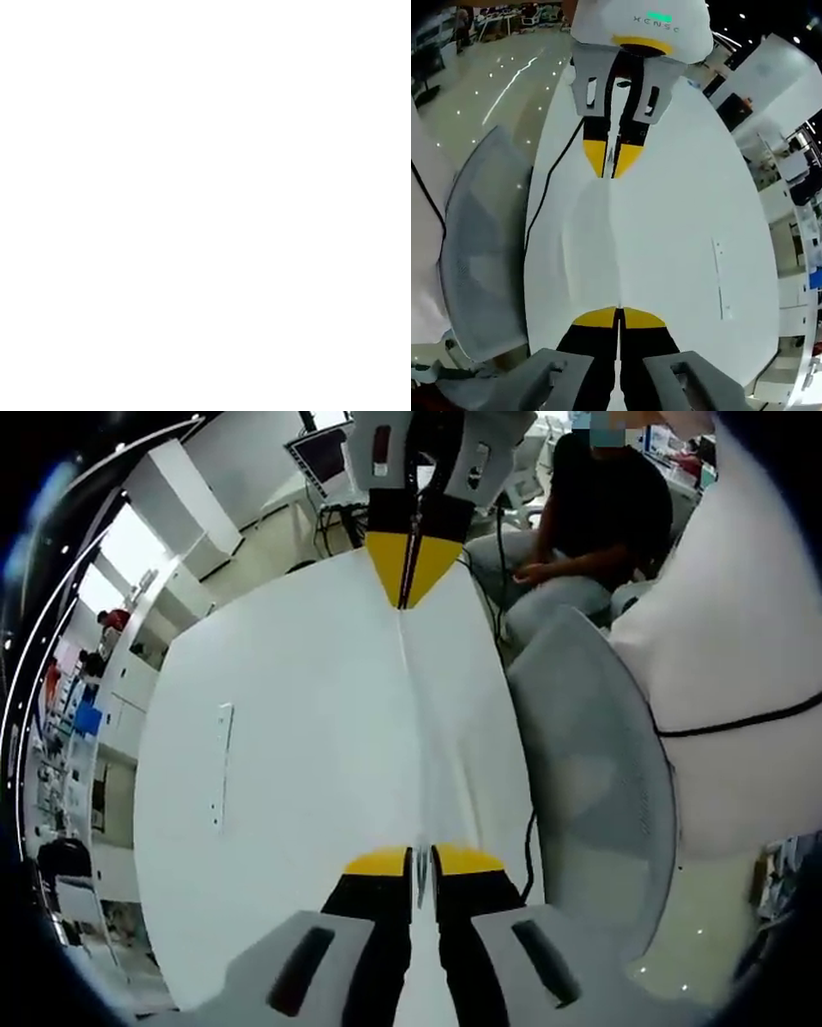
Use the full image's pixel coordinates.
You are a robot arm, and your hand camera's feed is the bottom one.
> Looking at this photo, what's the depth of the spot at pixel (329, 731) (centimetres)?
44.7 cm
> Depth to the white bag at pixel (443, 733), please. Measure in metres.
0.408 m
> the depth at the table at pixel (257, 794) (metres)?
0.428 m
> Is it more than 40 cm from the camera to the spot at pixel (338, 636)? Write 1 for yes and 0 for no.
1
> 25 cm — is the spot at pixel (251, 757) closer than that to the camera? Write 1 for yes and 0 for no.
0
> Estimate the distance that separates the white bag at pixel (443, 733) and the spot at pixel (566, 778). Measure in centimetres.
19.3 cm
